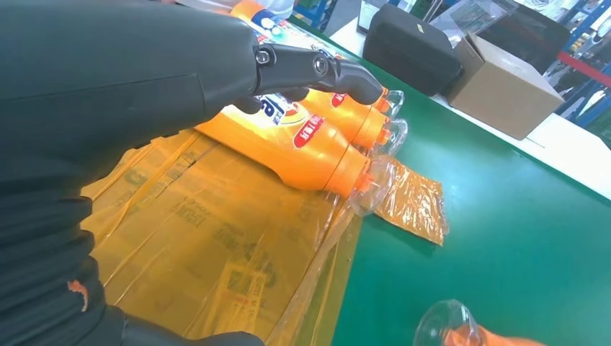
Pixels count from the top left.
Depth ordering question: pixel (102, 254) in front of pixel (420, 49) relative to the camera? (yes/no) Answer: Yes
So which is further, pixel (99, 236) or pixel (391, 131)? Reply in plain English. Answer: I'd go with pixel (391, 131).
Pixel (131, 160) is how far from the camera? Reply in plain English. Answer: 29 centimeters, roughly.
How far is pixel (288, 136) from me, looking through this camera? Reply in plain English. Answer: The camera is 30 centimeters from pixel (288, 136).
